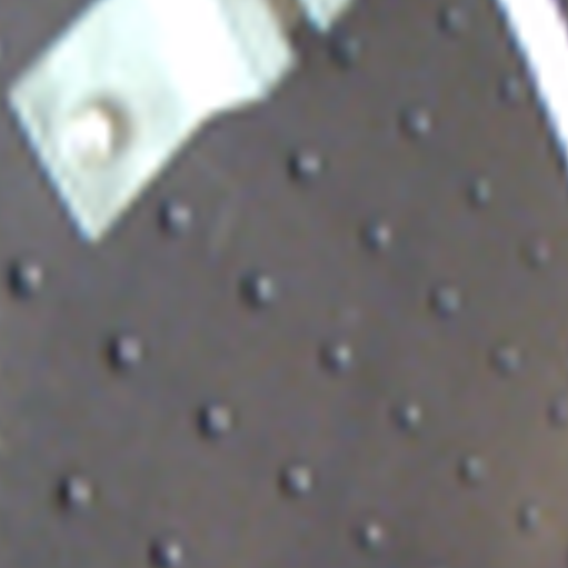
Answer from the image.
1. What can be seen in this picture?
A blurry close view of a dark grey surface with rows of small dots that look like holes, with a pale angular piece at the top left and a white edge at the top right.
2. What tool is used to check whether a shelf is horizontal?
A spirit level
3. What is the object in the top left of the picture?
A pale, angular bracket-like piece
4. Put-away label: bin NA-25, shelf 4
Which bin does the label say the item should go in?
NA-25
5. What depth would a depth sensor at the camera report for the spot at pixel (64, 473), in millimeters?
218
6. Is the spot at pixel (553, 353) nearer the camera than the bracket @ (184, 34), or is it the reverse?
bracket @ (184, 34)
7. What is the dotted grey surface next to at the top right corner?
A white strip or edge
